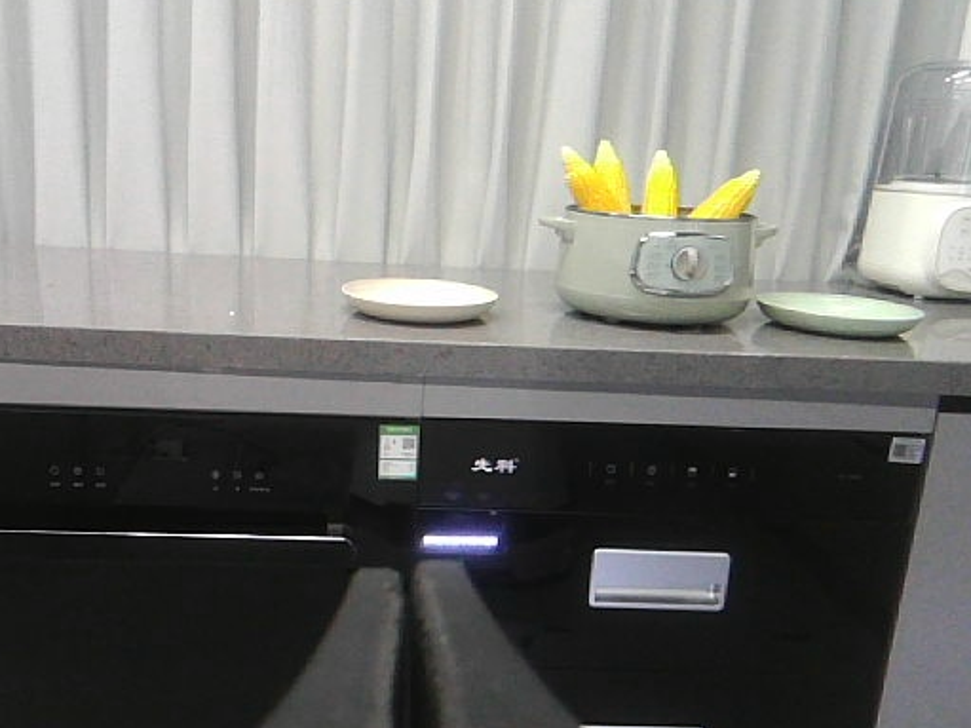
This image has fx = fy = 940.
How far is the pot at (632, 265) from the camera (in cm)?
112.4
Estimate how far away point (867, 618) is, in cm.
114.1
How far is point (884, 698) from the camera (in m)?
1.167
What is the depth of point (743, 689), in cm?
115.8
